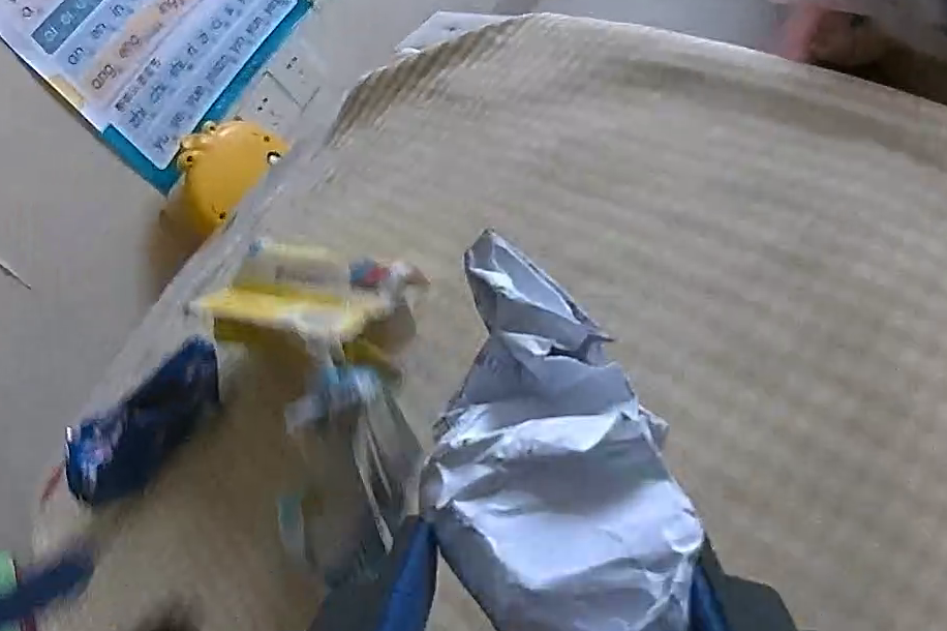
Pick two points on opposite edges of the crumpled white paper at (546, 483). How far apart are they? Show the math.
True size ≈ 4.6 cm
Opposite edges: (442, 554), (652, 413)
Size in pixels = √((652 − 442)² + (554 − 413)²) = 253 px
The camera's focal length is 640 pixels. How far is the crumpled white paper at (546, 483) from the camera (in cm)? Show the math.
Distance = focal length × true size ÷ size in pixels = 640 × 4.6 ÷ 253 = 11.6 cm
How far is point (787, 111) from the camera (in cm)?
26.1
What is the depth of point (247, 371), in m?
0.323
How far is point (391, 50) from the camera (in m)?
0.989
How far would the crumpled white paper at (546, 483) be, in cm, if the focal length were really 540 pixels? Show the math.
Distance = focal length × true size ÷ size in pixels = 540 × 4.6 ÷ 253 = 9.8 cm
